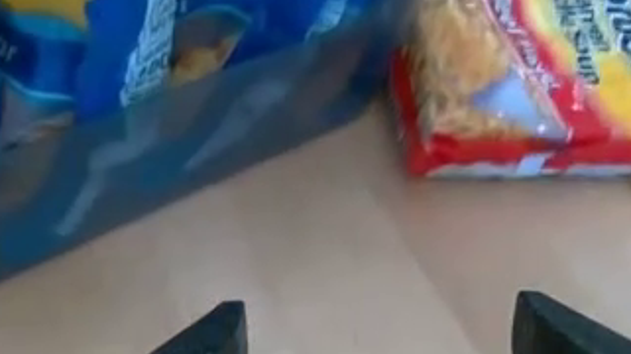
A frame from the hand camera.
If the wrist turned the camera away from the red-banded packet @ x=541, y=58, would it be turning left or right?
Left.

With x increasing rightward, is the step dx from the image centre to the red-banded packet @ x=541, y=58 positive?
Yes.

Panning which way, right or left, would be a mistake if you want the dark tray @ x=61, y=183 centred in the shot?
Right.

